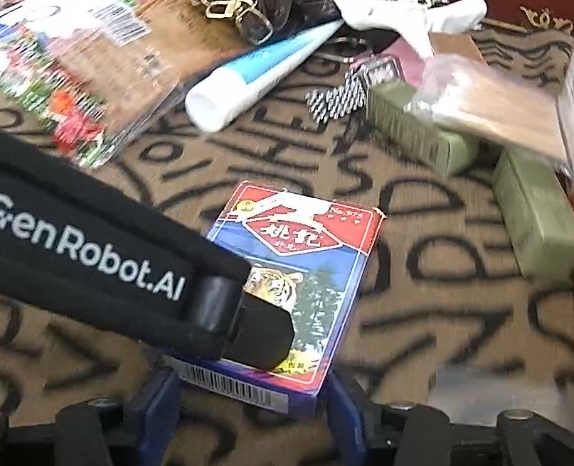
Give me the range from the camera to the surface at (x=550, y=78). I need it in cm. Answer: 31.7 centimetres.
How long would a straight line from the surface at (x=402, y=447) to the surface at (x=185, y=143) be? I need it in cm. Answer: 22.4 centimetres.
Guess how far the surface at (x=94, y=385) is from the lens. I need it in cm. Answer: 16.2 centimetres.
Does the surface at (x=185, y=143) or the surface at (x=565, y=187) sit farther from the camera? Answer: The surface at (x=185, y=143).
